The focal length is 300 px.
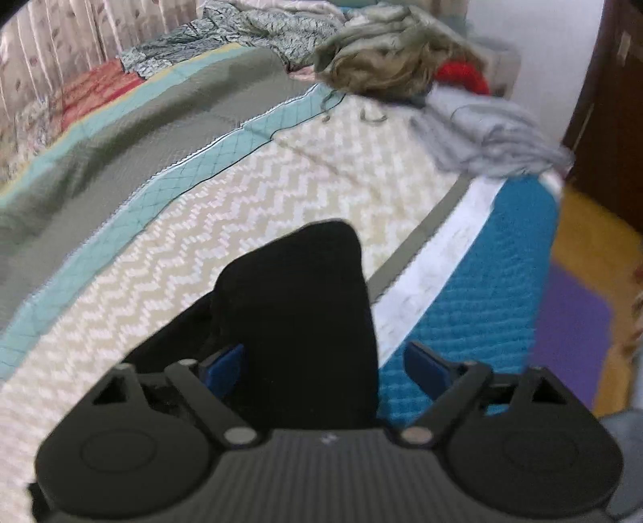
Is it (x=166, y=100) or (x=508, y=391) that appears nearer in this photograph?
(x=508, y=391)

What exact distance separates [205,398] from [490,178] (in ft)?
1.463

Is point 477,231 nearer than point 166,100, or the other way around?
point 477,231

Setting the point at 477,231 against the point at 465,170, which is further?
the point at 465,170

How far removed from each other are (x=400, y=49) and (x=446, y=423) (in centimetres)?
56.3

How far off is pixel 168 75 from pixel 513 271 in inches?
28.85

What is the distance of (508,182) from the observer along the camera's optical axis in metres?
0.379

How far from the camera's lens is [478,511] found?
36mm

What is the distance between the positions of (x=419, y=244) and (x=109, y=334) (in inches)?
14.18

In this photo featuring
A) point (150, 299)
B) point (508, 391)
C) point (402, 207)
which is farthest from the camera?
point (402, 207)

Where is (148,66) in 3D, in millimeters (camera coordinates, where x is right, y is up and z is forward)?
(-475, 548, 526)

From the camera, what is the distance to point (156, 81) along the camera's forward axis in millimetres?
467

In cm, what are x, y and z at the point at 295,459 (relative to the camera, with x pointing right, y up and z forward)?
(-0.7, -3.7, 5.3)

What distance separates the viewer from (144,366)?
22.7cm

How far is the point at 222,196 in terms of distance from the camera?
1.195 feet

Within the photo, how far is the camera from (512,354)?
0.775 feet

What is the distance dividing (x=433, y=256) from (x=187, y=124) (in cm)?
50.2

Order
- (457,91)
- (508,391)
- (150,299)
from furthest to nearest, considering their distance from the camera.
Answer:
(457,91)
(150,299)
(508,391)

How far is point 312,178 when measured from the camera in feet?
1.235

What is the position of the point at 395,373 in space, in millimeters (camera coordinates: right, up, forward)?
(52, -78, 232)

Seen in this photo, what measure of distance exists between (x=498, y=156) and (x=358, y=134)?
0.219 metres

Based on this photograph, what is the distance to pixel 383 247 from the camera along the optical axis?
305mm

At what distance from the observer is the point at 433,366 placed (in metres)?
0.109
